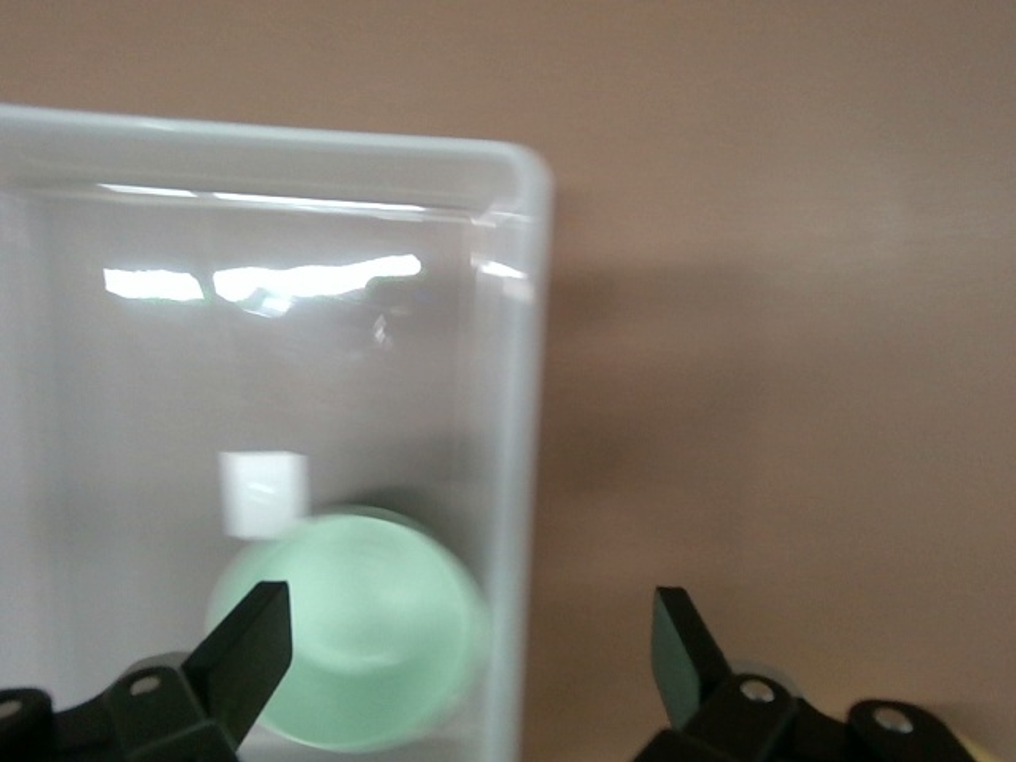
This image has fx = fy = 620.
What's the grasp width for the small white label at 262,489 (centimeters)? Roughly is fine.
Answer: 4 centimeters
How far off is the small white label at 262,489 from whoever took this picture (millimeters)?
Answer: 321 millimeters
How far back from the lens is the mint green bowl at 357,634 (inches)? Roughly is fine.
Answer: 13 inches
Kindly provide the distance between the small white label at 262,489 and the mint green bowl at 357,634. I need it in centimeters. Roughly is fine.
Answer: 9 centimeters
